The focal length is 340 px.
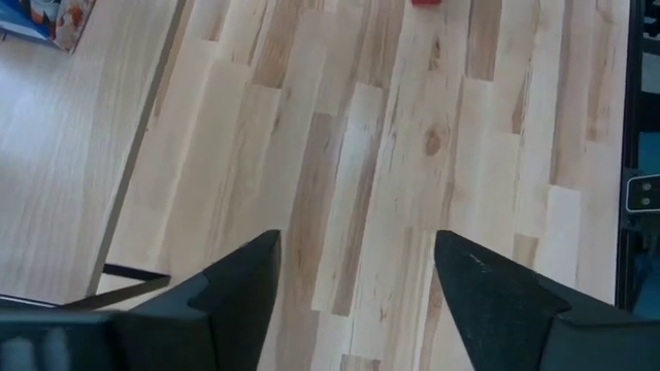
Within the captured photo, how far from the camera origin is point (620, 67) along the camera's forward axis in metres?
0.46

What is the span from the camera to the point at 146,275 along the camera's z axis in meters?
0.37

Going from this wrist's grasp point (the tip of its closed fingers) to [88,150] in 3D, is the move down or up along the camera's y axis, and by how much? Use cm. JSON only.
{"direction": "up", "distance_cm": 4.6}

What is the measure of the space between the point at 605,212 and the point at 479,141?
186 millimetres

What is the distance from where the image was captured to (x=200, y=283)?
0.224 ft

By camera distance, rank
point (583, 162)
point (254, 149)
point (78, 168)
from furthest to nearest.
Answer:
point (583, 162), point (254, 149), point (78, 168)

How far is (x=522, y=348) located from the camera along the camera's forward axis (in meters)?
0.07

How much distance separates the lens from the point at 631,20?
1.538 ft

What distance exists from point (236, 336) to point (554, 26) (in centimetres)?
57.0

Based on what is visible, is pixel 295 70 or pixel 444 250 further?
pixel 295 70

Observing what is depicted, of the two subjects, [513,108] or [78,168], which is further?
[513,108]

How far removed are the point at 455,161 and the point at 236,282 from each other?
39.3 centimetres

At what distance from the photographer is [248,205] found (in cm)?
39.1

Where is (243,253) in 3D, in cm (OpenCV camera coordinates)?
(-2.3, 1.7, 8.6)

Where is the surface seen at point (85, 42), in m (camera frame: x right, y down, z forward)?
(-0.189, -0.112, 0.253)

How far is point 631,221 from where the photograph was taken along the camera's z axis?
0.41 meters

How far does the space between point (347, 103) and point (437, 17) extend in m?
0.18

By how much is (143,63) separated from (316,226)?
0.23 m

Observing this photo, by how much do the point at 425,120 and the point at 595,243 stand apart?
26.3cm

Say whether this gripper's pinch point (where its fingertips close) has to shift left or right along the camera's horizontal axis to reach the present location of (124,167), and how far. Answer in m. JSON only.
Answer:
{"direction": "left", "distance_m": 0.162}

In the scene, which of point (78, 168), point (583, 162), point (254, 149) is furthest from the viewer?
point (583, 162)

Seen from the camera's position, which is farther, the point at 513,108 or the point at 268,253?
the point at 513,108

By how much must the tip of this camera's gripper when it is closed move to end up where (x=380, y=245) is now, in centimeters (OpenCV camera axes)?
(4.6, 4.9, 28.5)

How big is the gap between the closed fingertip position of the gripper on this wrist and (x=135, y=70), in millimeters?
242

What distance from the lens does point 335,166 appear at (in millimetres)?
406

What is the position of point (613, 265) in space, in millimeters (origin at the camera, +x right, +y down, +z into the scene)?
(350, 96, 411)

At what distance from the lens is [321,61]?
0.42m
